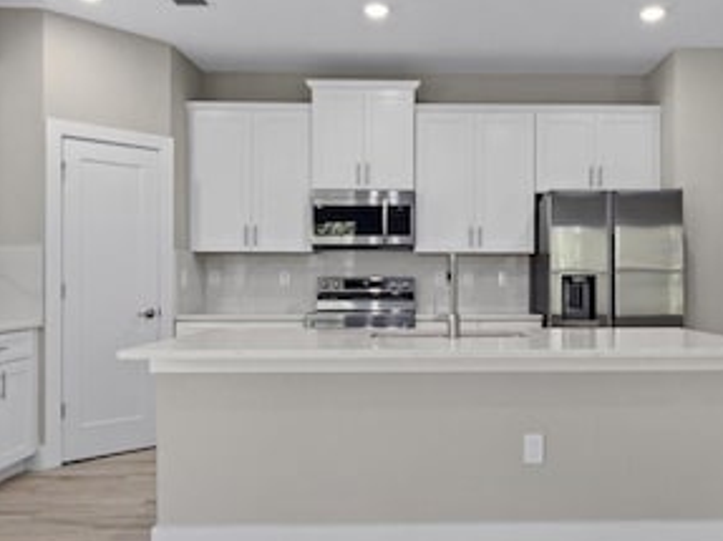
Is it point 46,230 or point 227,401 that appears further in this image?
point 46,230

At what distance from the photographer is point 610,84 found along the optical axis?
598cm

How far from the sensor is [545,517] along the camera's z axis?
3.09m

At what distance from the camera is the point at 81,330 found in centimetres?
509

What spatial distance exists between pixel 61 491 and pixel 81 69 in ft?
8.54

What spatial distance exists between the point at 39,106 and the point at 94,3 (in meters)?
0.72

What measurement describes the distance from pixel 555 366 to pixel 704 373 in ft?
2.08

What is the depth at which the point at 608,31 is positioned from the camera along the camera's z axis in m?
4.94

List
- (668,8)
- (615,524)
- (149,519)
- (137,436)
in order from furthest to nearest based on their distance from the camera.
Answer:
(137,436), (668,8), (149,519), (615,524)

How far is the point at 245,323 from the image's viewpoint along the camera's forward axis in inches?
220

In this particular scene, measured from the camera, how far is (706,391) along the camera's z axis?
308cm

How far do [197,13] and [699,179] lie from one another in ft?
11.4

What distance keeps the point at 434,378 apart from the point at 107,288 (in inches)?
111

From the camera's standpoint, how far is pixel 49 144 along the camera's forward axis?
197 inches

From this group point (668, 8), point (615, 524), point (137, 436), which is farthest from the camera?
point (137, 436)

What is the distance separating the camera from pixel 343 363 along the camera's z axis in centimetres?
305

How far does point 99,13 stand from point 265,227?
1.75m

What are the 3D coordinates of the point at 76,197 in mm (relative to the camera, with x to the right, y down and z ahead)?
(-1762, -452, 5111)

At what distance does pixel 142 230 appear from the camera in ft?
17.8

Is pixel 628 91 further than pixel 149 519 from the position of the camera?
Yes

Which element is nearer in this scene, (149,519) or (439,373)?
(439,373)

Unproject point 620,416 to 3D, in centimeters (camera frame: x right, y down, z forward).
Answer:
(107, 60, 310)

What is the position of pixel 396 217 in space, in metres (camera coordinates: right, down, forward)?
(0.27, -0.38, 5.68)
